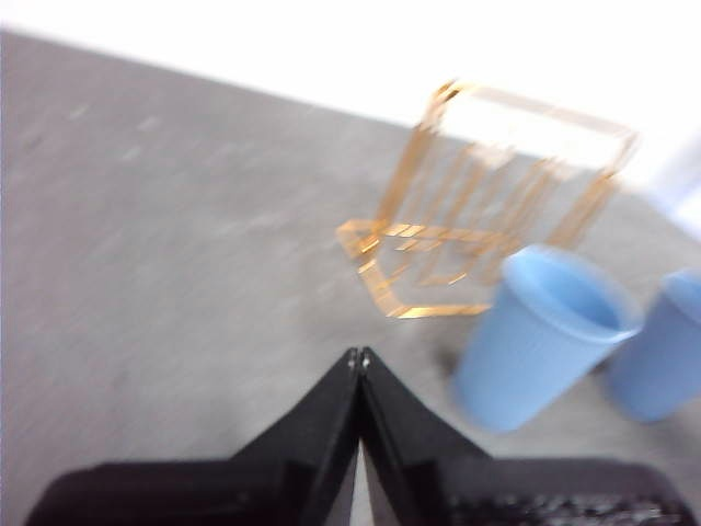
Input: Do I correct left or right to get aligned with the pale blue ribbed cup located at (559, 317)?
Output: Confirmed: right.
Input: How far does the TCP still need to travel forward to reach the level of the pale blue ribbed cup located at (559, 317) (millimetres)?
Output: Approx. 142 millimetres.
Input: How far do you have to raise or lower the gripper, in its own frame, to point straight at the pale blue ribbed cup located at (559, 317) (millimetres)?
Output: Move 57 millimetres down.
